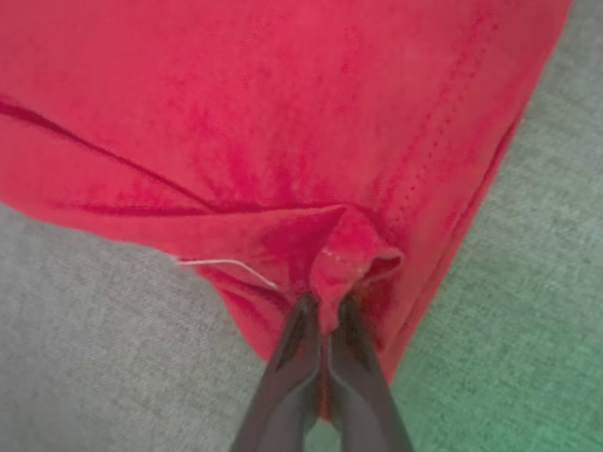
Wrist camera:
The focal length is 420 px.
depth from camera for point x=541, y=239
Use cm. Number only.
8.7

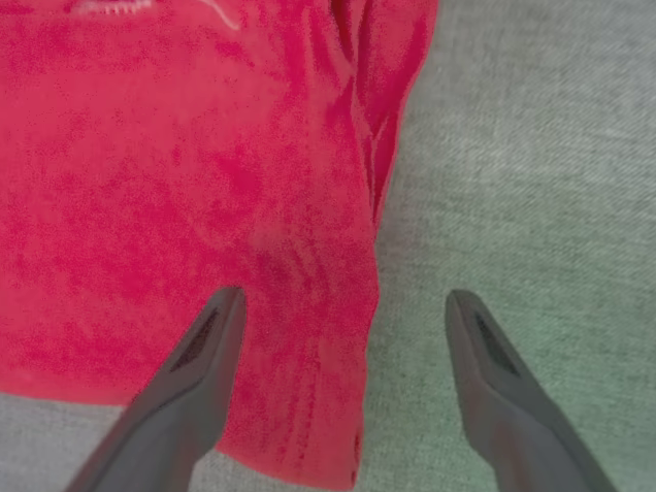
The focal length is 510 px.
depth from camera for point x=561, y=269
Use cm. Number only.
11.8

